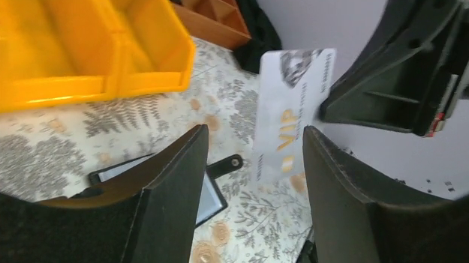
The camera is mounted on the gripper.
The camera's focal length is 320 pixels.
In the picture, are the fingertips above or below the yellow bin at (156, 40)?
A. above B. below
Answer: B
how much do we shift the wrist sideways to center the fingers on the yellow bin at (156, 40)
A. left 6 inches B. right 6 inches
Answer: A
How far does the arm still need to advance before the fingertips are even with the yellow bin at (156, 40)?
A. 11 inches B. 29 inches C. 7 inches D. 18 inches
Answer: A
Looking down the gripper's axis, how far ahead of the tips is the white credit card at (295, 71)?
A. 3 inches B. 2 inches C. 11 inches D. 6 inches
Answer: B
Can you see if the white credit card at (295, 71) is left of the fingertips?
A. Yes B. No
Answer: B
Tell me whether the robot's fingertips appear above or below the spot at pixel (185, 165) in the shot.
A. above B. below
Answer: A
